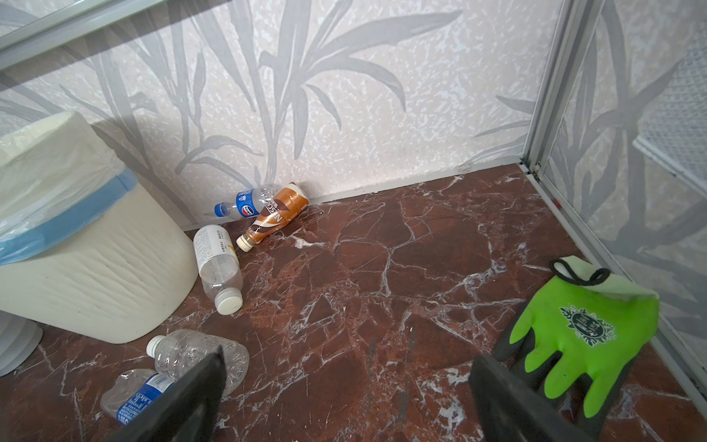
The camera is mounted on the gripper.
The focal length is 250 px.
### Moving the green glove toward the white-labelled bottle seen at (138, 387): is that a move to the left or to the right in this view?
Left

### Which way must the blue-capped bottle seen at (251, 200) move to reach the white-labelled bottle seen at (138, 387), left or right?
Left

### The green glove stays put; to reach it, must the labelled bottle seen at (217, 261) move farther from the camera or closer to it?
Closer

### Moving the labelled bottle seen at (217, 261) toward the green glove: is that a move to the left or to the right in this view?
Right

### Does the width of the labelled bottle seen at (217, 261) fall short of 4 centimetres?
No

